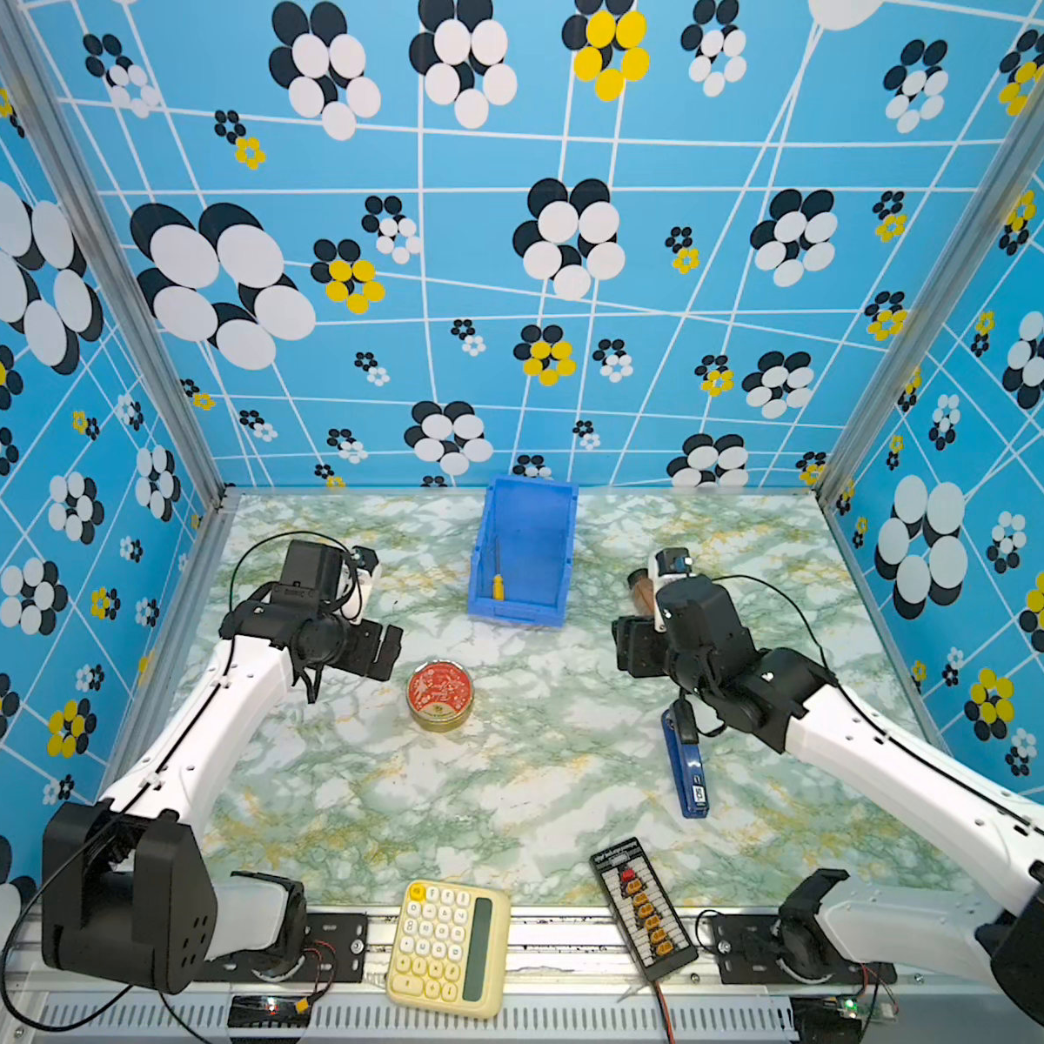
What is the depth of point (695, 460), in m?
1.22
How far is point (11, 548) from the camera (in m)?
0.75
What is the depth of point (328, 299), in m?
0.97
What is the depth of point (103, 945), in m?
0.42
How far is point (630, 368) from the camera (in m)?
1.06
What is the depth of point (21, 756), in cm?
75.9
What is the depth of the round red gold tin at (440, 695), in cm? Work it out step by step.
Edge pixels: (414, 720), (465, 670)
True size ≈ 10.2 cm
Size in the image = √((465 - 414)² + (720 - 670)²) = 71 px
Focal length ≈ 640 px
Distance = focal length × true size / size in the image = 640 × 10.2 / 71 = 91.9 cm
